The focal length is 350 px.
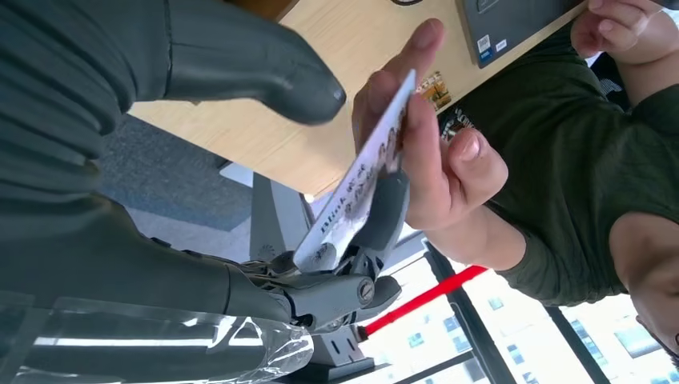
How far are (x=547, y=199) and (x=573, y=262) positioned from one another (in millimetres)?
112

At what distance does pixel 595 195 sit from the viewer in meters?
0.560

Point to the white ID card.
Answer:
(360,188)

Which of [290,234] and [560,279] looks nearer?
[560,279]

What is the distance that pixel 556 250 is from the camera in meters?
0.574

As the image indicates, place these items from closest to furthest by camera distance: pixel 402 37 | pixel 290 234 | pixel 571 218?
1. pixel 402 37
2. pixel 571 218
3. pixel 290 234

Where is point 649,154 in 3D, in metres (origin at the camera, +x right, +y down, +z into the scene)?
(0.506, -0.069, 0.554)

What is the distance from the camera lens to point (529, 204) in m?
0.621

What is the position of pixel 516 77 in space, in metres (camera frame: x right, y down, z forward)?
(0.384, -0.259, 0.740)

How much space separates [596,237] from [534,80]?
349mm

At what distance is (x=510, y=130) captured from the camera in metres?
0.707

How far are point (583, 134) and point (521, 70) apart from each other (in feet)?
0.699

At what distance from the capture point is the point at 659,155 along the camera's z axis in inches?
21.58

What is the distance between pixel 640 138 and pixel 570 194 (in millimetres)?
140

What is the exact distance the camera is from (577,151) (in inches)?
23.67

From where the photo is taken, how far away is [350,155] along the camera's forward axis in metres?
0.571

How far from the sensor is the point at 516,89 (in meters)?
0.729

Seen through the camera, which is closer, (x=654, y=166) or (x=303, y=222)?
(x=654, y=166)
